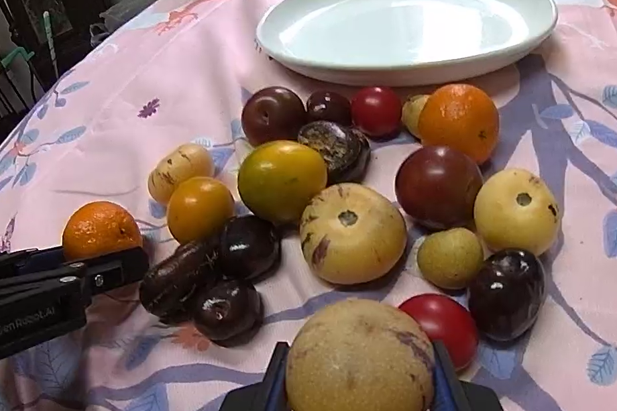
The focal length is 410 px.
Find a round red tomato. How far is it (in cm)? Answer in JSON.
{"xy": [444, 320], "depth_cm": 14.3}
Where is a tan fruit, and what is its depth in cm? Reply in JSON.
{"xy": [351, 230], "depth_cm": 16.8}
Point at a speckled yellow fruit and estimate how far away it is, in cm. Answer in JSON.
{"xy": [362, 360], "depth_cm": 10.0}
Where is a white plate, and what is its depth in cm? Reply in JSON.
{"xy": [407, 24], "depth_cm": 32.9}
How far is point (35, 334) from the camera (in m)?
0.109
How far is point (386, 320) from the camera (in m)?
0.110
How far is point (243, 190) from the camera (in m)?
0.186
